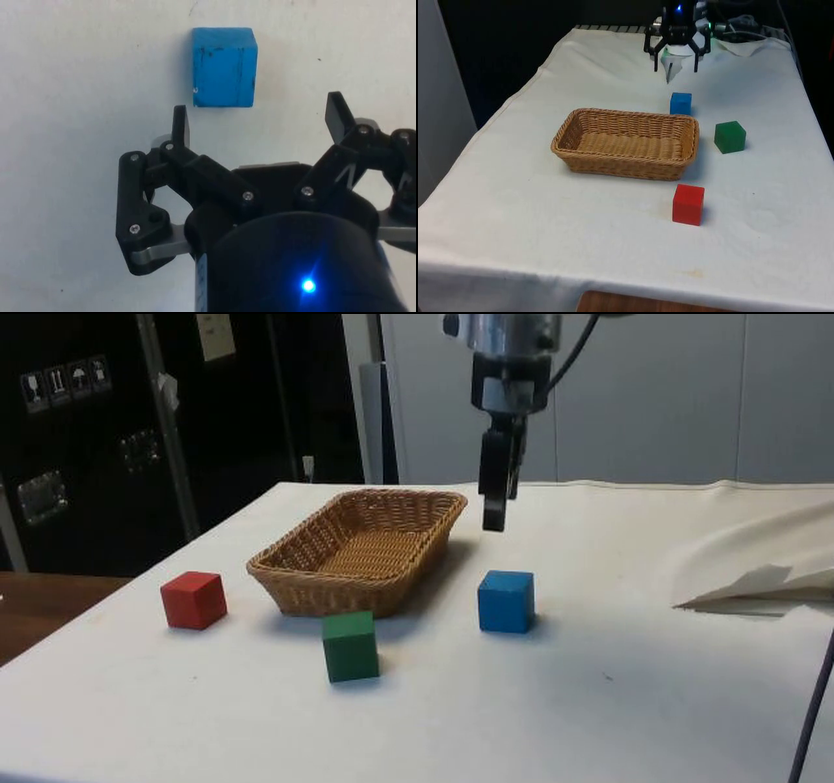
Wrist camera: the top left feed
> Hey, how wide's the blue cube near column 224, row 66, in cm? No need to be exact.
5 centimetres.
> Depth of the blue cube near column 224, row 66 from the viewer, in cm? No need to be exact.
30 centimetres.
